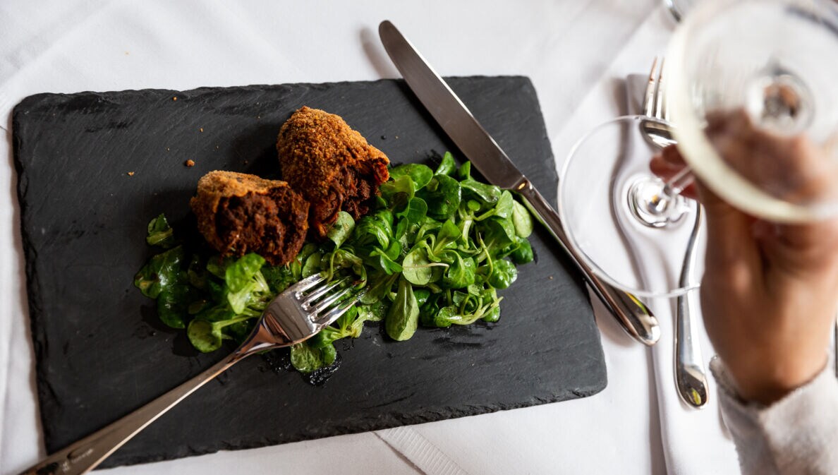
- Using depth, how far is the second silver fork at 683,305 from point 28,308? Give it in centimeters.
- I'd say 33.7 cm.
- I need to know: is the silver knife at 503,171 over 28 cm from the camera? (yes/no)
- Yes
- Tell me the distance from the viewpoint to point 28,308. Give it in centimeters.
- Roughly 41.2 cm from the viewpoint.
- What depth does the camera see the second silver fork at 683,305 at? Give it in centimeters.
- I'd estimate 47.9 cm.
